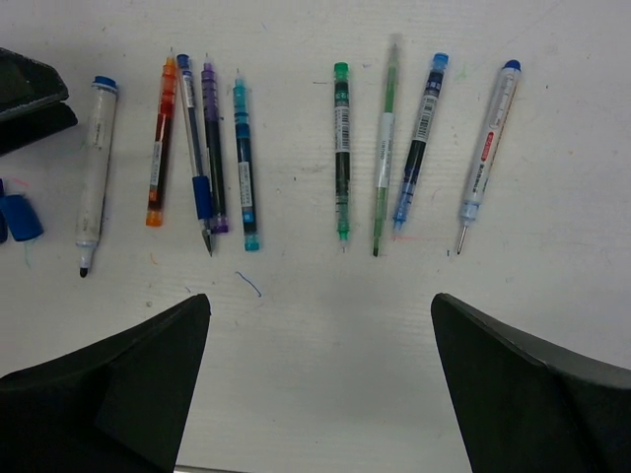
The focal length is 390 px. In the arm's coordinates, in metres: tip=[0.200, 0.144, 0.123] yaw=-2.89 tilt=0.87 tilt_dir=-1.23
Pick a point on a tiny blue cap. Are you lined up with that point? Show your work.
Tiny blue cap: at (514, 64)
Spot straight below the gripper: (340, 267)
Gap right in the image: about 0.110 m
Gap up in the image: about 0.129 m
Image right, in the arm's axes = (cos(yaw), sin(yaw)) = (cos(-2.89), sin(-2.89)) = (-0.969, -0.249)
Image up, in the arm's axes = (-sin(yaw), cos(yaw)) = (0.249, -0.969)
Move = gap right * image right + gap up * image up = 0.110 * (-0.969, -0.249) + 0.129 * (0.249, -0.969) = (-0.074, -0.152) m
Target = tip + move = (0.200, 0.144) + (-0.074, -0.152) = (0.126, -0.008) m
Length of the move = sqrt((-0.074)^2 + (-0.152)^2) = 0.169 m
Lined up (within 0.02 m)? 0.169 >= 0.02, so no
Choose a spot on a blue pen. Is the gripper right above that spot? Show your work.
Blue pen: at (200, 179)
Spot straight below the gripper: (340, 267)
Gap right in the image: about -0.092 m
Gap up in the image: about 0.059 m
Image right, in the arm's axes = (cos(yaw), sin(yaw)) = (cos(-2.89), sin(-2.89)) = (-0.969, -0.249)
Image up, in the arm's axes = (-sin(yaw), cos(yaw)) = (0.249, -0.969)
Move = gap right * image right + gap up * image up = -0.092 * (-0.969, -0.249) + 0.059 * (0.249, -0.969) = (0.104, -0.034) m
Target = tip + move = (0.200, 0.144) + (0.104, -0.034) = (0.304, 0.110) m
Length of the move = sqrt(0.104^2 + (-0.034)^2) = 0.109 m
Lined up (within 0.02 m)? 0.109 >= 0.02, so no
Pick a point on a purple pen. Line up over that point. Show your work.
Purple pen: at (209, 86)
Spot straight below the gripper: (340, 267)
Gap right in the image: about -0.086 m
Gap up in the image: about 0.122 m
Image right, in the arm's axes = (cos(yaw), sin(yaw)) = (cos(-2.89), sin(-2.89)) = (-0.969, -0.249)
Image up, in the arm's axes = (-sin(yaw), cos(yaw)) = (0.249, -0.969)
Move = gap right * image right + gap up * image up = -0.086 * (-0.969, -0.249) + 0.122 * (0.249, -0.969) = (0.114, -0.097) m
Target = tip + move = (0.200, 0.144) + (0.114, -0.097) = (0.314, 0.047) m
Length of the move = sqrt(0.114^2 + (-0.097)^2) = 0.150 m
Lined up to begin with (within 0.02 m)? 0.150 >= 0.02, so no
